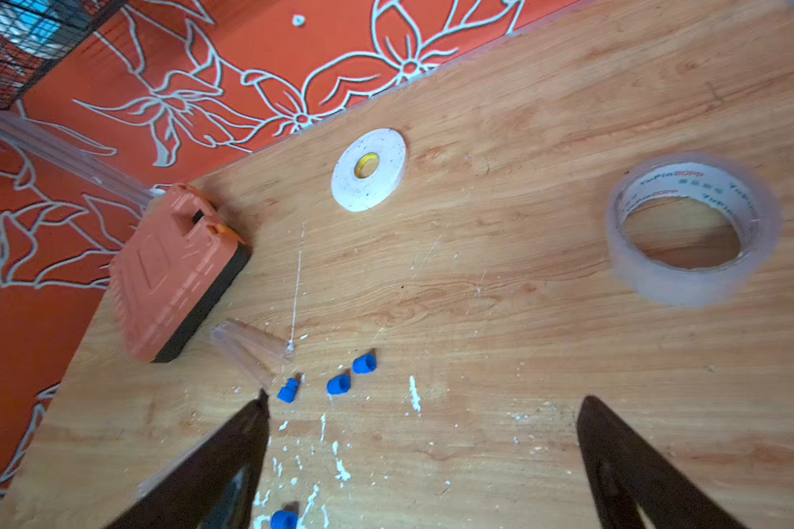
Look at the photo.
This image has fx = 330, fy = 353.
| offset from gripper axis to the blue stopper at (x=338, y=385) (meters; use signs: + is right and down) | (-0.085, 0.181) |
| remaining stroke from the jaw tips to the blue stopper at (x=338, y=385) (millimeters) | 158 |
